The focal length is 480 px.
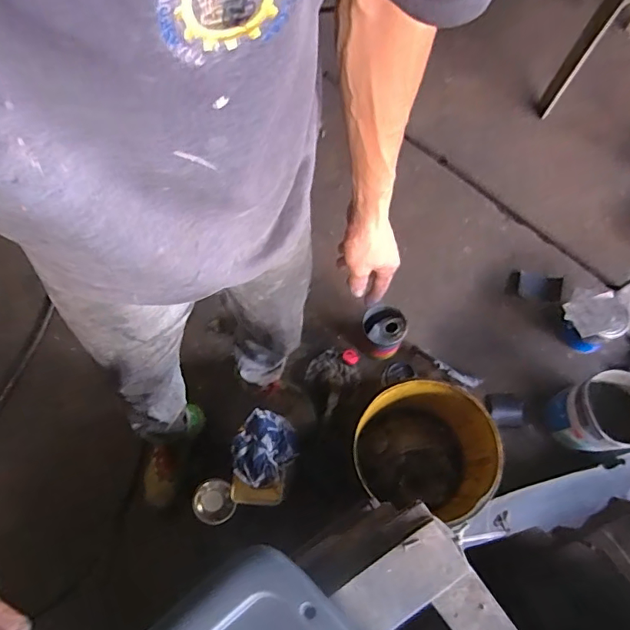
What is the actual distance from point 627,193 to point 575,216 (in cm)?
12.8

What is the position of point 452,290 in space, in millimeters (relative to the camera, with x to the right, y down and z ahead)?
(361, -49, 1326)

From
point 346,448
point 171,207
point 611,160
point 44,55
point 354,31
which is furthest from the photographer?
point 611,160

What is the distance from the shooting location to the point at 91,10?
0.193m

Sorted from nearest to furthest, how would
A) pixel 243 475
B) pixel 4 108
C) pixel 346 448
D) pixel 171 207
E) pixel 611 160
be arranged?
pixel 4 108 < pixel 171 207 < pixel 243 475 < pixel 346 448 < pixel 611 160

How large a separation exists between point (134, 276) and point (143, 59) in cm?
19.1

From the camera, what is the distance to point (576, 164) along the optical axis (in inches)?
55.43

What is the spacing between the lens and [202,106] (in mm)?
257

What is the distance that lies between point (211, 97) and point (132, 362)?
0.531 m

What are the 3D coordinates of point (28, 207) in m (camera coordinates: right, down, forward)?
(-0.158, -0.056, 0.270)

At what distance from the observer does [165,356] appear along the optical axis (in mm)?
753

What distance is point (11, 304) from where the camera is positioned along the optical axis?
1299 mm

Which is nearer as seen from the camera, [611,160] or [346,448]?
[346,448]

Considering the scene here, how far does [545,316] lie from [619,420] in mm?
313

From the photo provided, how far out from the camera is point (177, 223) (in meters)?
0.379

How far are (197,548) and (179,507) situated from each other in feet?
0.359

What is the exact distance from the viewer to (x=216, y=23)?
0.221 metres

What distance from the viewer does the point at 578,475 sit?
1.081m

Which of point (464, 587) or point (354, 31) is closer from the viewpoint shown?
point (354, 31)

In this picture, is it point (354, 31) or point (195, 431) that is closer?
point (354, 31)

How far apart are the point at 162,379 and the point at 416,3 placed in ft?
2.120

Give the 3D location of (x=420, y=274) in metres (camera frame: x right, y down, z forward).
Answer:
(0.282, -0.093, 1.353)

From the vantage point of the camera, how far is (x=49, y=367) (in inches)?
50.84
